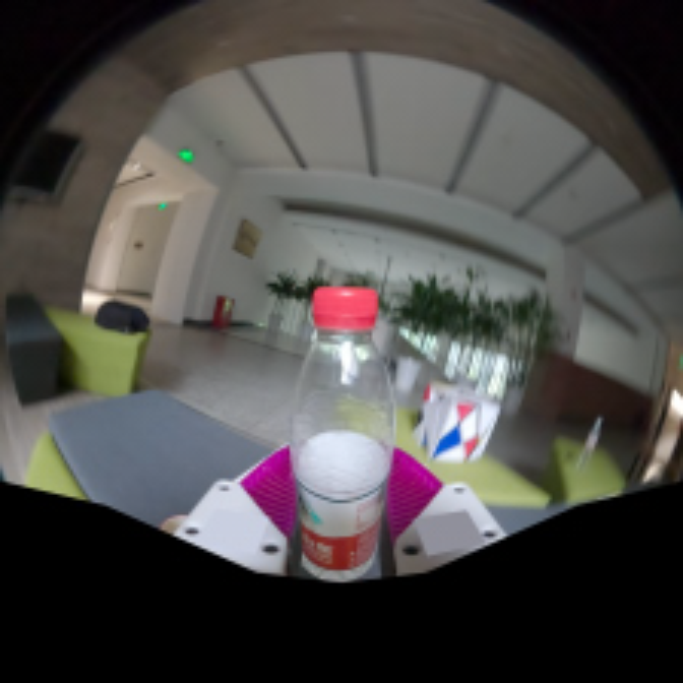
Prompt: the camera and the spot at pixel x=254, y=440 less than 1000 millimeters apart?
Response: Yes

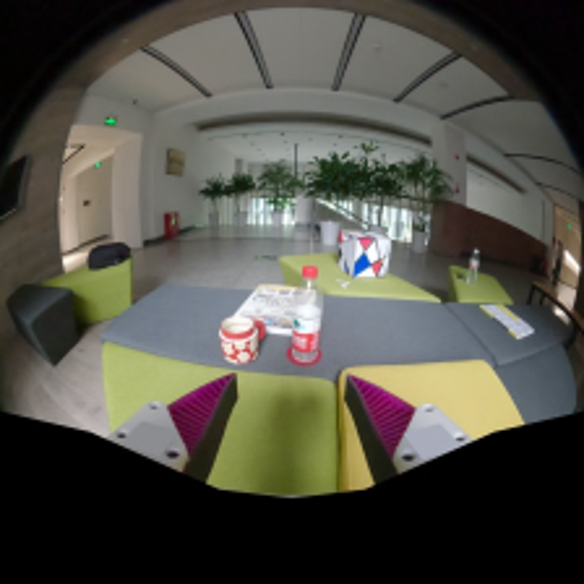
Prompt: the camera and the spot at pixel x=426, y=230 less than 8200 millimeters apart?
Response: Yes

